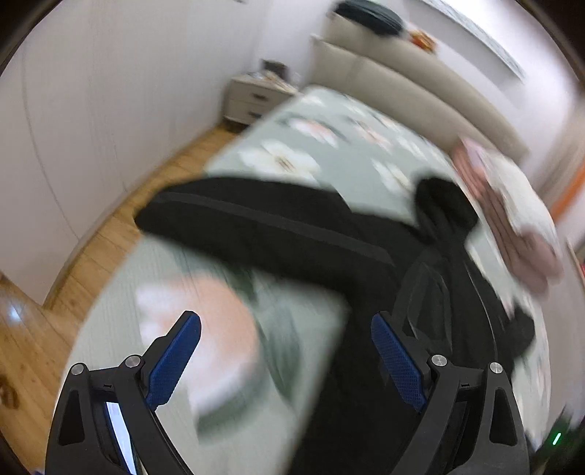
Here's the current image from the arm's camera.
Along the viewing direction, how far away is the spot at pixel 445,139? Use a full sentence. Answer: The spot at pixel 445,139 is at a depth of 1.19 m.
Need the closer of the spot at pixel 252,360 and the small nightstand at 252,98 to the camera. Use a full sentence. Answer: Between the spot at pixel 252,360 and the small nightstand at 252,98, the one that comes first in depth is the spot at pixel 252,360.
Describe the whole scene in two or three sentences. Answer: A bedroom is seen from above a gripper with two dark fingers at the bottom of the view. A black garment with long sleeves lies spread out on a bed with a pale green floral cover. Beyond it are a padded headboard, a small bedside cabinet, pale wardrobe-like panels and a wooden floor.
which one is more distant the spot at pixel 404,427 or the spot at pixel 345,68
Use a full sentence. Answer: When the spot at pixel 404,427 and the spot at pixel 345,68 are compared by camera distance, the farther is the spot at pixel 345,68.
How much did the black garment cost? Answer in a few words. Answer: Can't tell from the photo.
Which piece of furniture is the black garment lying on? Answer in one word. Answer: Bed
